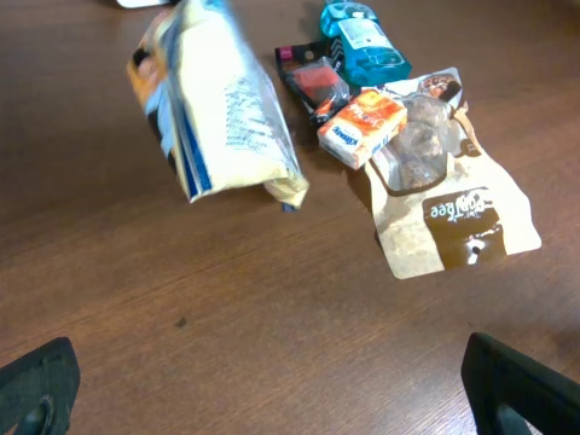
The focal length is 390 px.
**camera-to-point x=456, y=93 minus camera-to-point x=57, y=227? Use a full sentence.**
Depth-wise, point x=456, y=93 exceeds point x=57, y=227 by 15.5 centimeters.

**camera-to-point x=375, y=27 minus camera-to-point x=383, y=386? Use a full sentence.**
Depth-wise, point x=375, y=27 exceeds point x=383, y=386 by 21.1 centimeters.

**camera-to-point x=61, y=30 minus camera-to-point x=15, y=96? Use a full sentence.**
Depth-wise, point x=61, y=30 exceeds point x=15, y=96 by 6.3 centimeters.

